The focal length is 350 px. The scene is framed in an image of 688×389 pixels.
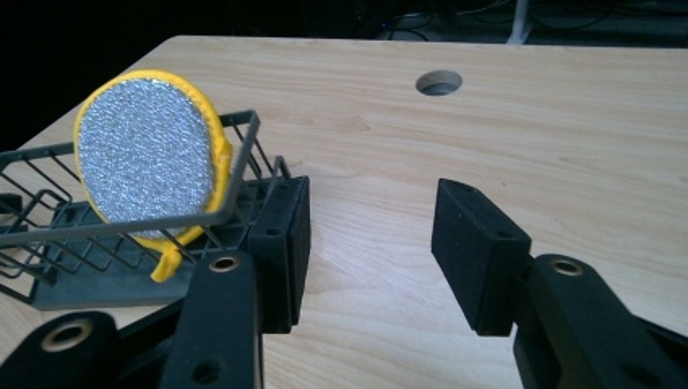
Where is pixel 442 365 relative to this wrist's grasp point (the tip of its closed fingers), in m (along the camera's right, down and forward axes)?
(0.050, 0.095, 0.096)

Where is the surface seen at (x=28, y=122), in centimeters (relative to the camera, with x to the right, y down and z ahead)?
(-68.3, -15.6, 75.9)

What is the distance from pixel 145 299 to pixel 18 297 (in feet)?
0.36

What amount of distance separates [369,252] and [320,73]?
10.96 inches

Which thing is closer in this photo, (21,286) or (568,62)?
(21,286)

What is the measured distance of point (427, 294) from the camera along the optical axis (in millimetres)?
237

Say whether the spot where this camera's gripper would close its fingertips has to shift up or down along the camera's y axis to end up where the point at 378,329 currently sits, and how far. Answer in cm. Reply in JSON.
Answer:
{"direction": "down", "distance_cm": 8.2}

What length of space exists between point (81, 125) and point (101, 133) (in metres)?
0.02

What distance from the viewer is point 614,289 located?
21.4 centimetres

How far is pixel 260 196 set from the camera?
27.5 cm

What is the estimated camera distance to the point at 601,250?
230 millimetres

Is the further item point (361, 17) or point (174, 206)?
point (361, 17)

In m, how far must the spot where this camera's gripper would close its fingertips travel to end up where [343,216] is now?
0.18

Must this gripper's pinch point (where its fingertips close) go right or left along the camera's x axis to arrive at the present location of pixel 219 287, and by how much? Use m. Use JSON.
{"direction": "left", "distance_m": 0.031}

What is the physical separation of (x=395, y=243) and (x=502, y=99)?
192mm

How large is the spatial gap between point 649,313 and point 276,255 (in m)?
0.24

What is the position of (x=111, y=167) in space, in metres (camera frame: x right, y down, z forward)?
(-0.157, -0.018, 0.237)

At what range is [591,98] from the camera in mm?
322

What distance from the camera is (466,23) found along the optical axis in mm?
1703

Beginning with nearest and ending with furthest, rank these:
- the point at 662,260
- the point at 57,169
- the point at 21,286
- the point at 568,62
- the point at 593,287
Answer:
the point at 593,287
the point at 662,260
the point at 21,286
the point at 568,62
the point at 57,169

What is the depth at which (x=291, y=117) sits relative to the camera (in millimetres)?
407

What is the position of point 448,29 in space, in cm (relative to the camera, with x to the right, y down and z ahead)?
(50.9, -79.5, 169.8)

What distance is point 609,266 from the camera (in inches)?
8.75

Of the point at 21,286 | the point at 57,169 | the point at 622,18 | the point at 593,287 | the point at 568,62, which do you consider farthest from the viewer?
the point at 622,18

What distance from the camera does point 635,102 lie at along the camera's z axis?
306 millimetres

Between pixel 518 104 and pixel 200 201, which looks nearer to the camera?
pixel 200 201

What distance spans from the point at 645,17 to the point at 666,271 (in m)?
1.77
